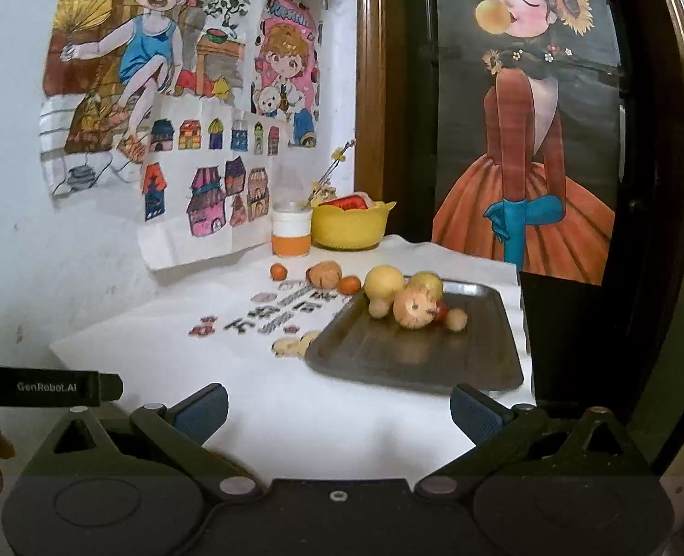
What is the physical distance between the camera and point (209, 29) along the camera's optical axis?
16.69 inches

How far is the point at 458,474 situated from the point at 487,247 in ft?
3.392

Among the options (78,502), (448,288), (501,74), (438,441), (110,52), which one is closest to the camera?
(78,502)

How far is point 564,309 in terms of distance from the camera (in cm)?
93.7

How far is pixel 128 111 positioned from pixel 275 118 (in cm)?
33.7

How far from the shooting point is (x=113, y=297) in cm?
38.6

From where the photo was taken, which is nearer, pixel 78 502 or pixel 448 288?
pixel 78 502

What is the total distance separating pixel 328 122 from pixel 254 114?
301 millimetres

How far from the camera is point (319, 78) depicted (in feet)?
2.457

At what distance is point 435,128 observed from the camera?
0.946 metres

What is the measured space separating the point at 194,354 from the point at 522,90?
1.051 m

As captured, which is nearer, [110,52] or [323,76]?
[110,52]

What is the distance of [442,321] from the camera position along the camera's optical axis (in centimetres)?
40.6

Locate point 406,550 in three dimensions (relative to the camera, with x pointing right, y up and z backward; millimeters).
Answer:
(10, -39, -38)

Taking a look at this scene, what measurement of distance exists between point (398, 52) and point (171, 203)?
780 millimetres

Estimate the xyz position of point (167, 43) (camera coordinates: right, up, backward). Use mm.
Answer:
(-247, 344, -364)

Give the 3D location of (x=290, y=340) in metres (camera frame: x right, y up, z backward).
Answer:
(-0.055, -0.067, -0.362)

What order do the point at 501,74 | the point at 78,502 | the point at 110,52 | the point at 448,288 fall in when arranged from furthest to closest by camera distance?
the point at 501,74 > the point at 448,288 > the point at 110,52 > the point at 78,502

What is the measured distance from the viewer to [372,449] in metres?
0.215

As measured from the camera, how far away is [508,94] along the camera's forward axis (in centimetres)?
82.8

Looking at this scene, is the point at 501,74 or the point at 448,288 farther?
the point at 501,74

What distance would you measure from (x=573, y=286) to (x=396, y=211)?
61.1 centimetres

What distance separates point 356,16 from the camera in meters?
0.733
